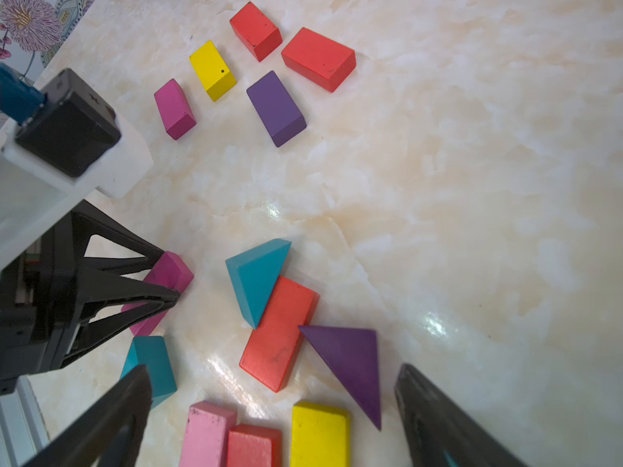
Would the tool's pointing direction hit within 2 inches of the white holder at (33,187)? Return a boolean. false
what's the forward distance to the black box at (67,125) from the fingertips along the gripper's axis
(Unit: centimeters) 4.0 centimeters
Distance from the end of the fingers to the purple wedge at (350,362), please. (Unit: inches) 2.2 inches
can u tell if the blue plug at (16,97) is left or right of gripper left
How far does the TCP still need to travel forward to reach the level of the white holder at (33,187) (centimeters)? 4.7 centimeters
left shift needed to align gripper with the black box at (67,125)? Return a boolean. true
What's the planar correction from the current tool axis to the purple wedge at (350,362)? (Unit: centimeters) 3.8 centimeters right; 2.7 centimeters down
